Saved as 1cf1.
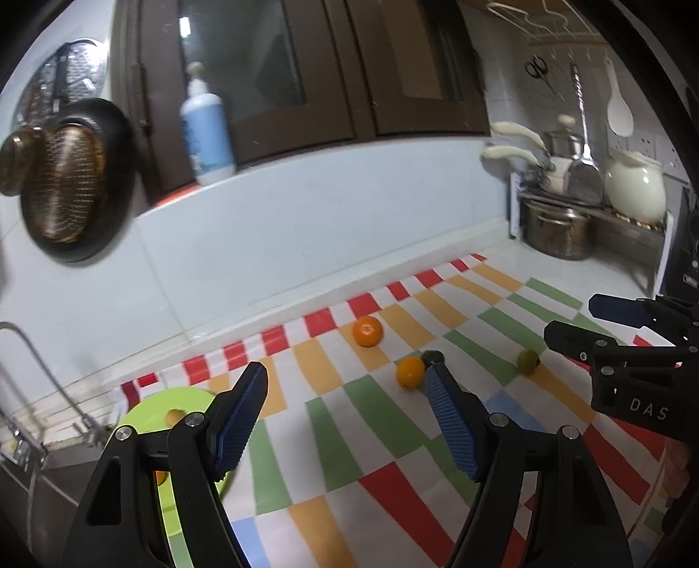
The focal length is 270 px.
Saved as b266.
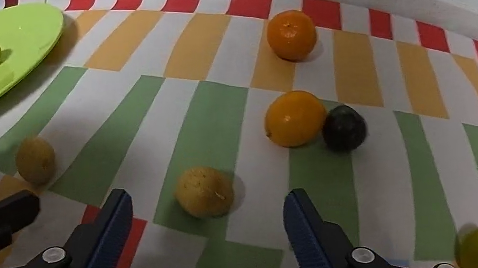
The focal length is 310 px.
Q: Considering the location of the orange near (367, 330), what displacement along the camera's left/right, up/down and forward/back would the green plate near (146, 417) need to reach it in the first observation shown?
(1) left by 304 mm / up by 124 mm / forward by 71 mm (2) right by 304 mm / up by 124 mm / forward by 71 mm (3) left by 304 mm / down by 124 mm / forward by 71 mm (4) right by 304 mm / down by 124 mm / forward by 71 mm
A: 2
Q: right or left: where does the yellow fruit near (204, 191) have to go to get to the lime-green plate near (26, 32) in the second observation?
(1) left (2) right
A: 1
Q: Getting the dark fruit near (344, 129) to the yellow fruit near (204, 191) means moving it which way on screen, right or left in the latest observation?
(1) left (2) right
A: 1
